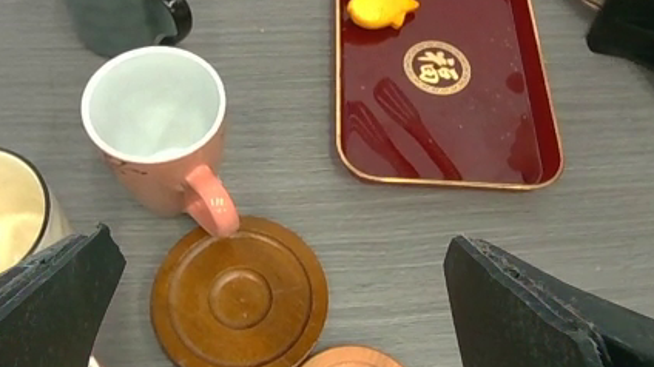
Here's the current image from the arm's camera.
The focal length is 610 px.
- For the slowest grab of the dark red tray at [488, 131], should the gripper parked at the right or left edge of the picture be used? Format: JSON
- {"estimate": "left"}
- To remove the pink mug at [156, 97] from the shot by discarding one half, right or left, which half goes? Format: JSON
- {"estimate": "left"}
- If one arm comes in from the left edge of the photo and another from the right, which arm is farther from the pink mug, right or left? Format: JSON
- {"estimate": "right"}
